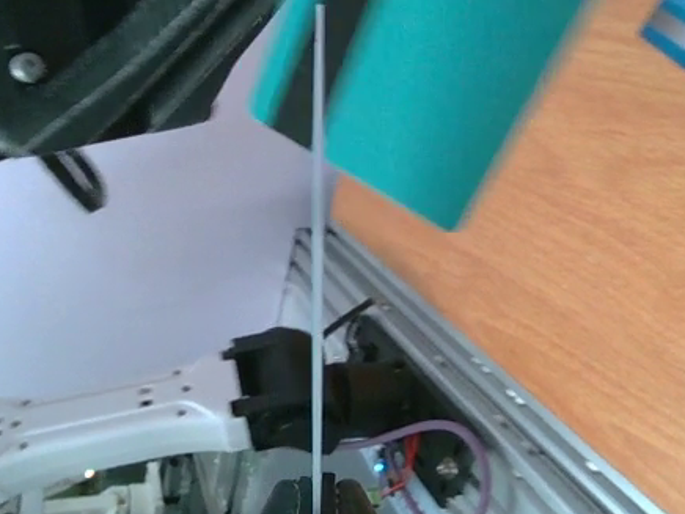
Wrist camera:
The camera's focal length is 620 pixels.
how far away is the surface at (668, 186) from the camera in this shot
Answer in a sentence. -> From the lens, the surface at (668, 186) is about 0.324 meters away.
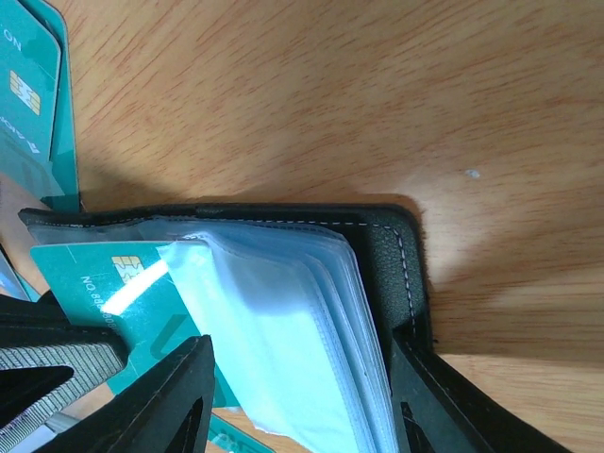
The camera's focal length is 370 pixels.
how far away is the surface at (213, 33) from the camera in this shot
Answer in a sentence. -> From the lens, the surface at (213, 33) is about 0.070 meters away.
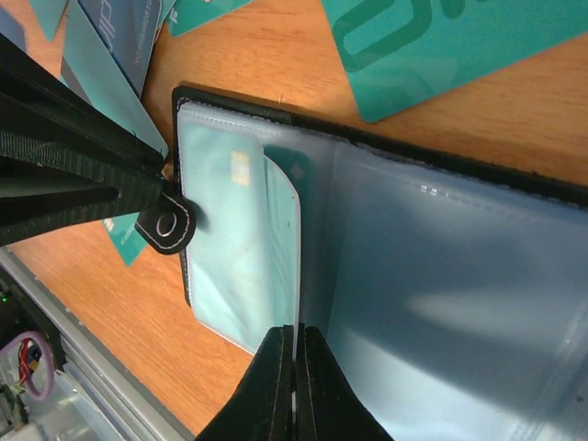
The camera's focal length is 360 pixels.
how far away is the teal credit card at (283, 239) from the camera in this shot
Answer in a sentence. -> From the lens, the teal credit card at (283, 239) is about 0.107 meters away.
